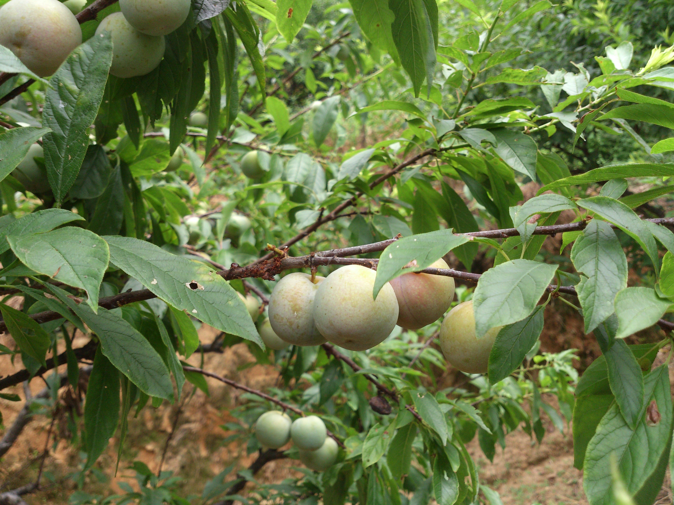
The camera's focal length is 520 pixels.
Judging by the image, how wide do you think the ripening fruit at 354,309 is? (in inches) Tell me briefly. About 1.6 inches, judging by the image.
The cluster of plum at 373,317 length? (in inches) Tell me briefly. About 4.6 inches, I think.
